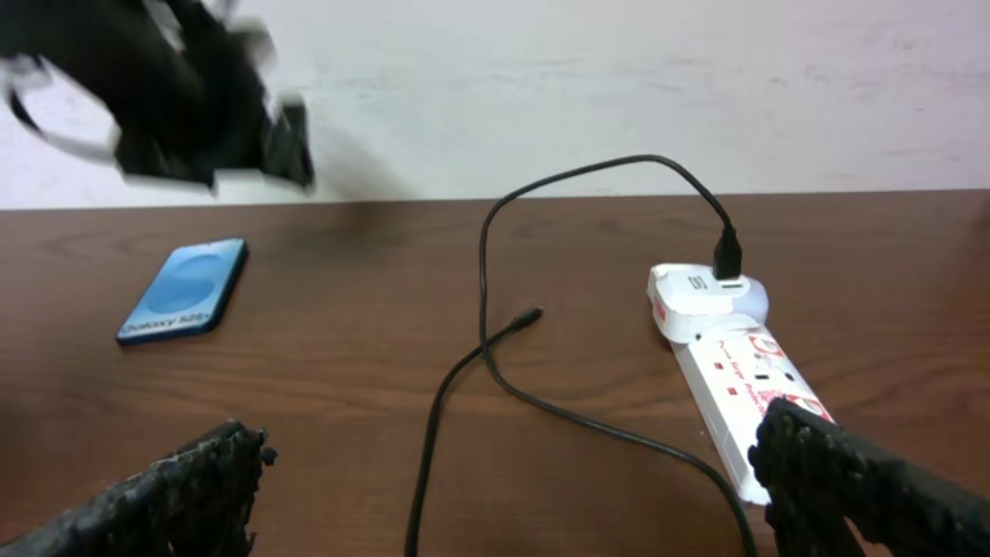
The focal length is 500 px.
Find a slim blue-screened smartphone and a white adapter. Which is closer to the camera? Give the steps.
Slim blue-screened smartphone: pixel (187, 294), depth ≈ 43.2 cm
White adapter: pixel (709, 311), depth ≈ 32.6 cm
Compare the depths: 32.6 < 43.2
Closer: white adapter
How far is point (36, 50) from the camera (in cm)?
24.5
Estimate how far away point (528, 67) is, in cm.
53.3
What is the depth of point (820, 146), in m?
0.566
